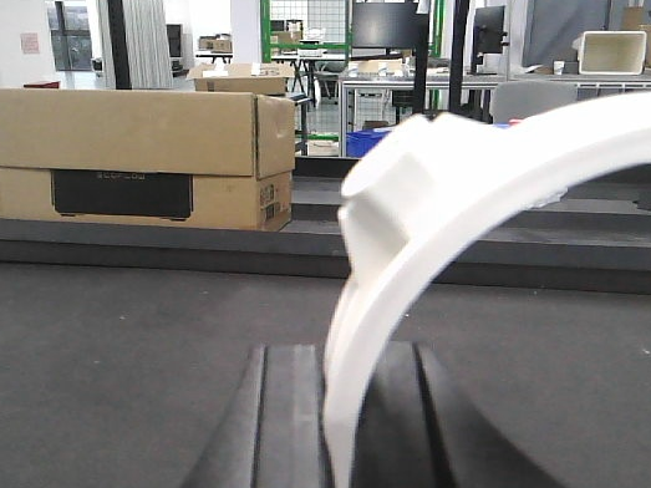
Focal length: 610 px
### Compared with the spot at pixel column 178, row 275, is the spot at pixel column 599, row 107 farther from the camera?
No.

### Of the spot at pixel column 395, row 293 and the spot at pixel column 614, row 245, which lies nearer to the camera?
spot at pixel column 395, row 293

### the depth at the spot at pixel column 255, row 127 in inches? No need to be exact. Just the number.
39

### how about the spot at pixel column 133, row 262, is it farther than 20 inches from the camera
Yes.

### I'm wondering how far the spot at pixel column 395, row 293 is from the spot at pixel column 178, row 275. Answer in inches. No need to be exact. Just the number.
39

